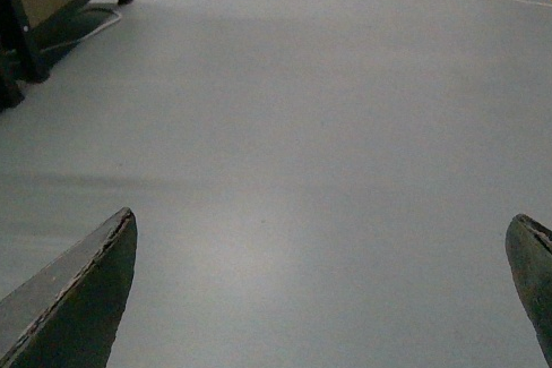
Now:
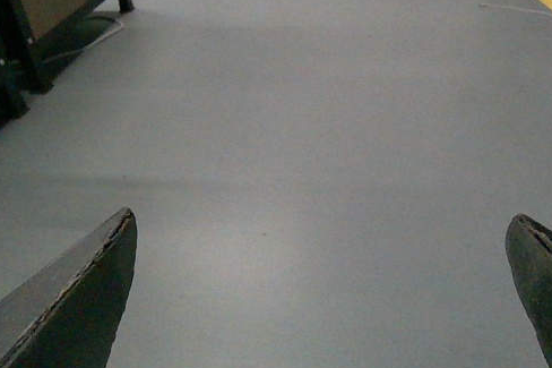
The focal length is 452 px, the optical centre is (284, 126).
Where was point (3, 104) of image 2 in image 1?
out of view
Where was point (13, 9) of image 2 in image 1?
[7, 0]
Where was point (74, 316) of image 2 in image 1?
on the gripper
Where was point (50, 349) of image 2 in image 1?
on the gripper
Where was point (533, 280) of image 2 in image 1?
on the gripper
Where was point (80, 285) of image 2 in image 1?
on the gripper
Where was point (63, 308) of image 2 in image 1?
on the gripper
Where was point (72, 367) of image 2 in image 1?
on the gripper
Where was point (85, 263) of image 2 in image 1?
on the gripper
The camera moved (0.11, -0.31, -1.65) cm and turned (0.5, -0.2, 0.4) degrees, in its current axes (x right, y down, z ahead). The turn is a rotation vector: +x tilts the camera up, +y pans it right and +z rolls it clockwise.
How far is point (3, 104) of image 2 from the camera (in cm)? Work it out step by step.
Match in image 1: out of view, so can't triangulate
Depth ≈ 115.7 cm
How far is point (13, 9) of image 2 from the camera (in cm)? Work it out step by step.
Match in image 1: (7, 0)
Lens distortion: small
Corrected for the turn = (7, 0) rotated by (-0.5, 0.2, -0.4) degrees = (9, 6)
Disparity in x = 9 - 13 = -4 px, too small to triangulate
Depth ≈ 112.4 cm
